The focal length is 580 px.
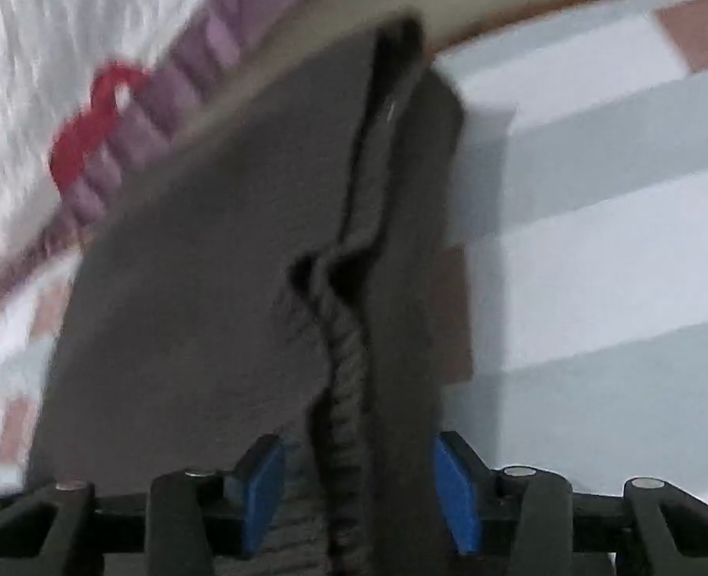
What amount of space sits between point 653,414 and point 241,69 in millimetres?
345

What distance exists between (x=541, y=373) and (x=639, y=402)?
0.140 feet

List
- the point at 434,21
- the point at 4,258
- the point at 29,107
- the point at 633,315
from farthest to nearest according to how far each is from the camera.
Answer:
the point at 4,258 > the point at 29,107 > the point at 434,21 > the point at 633,315

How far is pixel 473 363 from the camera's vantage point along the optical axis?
0.800 ft

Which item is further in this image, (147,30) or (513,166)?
(147,30)

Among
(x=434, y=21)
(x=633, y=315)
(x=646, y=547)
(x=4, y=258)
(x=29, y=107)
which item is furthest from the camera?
(x=4, y=258)

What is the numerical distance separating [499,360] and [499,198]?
8.7 cm

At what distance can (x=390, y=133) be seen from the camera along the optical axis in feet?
0.653

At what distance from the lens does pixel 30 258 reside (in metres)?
0.600

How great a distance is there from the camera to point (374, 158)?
0.194 m

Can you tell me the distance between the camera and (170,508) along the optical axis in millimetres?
82

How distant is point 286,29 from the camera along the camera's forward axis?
14.53 inches

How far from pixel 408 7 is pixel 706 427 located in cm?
30.4

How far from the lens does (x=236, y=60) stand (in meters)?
0.385

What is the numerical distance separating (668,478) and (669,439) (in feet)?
0.046

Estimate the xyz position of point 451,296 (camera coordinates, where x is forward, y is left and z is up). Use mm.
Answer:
(268, -44, -4)

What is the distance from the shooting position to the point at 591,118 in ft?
0.906

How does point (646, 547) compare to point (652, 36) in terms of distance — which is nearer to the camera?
point (646, 547)

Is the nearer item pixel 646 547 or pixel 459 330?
pixel 646 547

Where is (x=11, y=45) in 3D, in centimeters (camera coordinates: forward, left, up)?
(37.2, 26.3, 19.0)

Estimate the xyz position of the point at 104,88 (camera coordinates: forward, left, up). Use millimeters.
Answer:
(412, 192, 156)

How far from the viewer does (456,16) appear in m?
0.358

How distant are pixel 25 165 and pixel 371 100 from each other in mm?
411
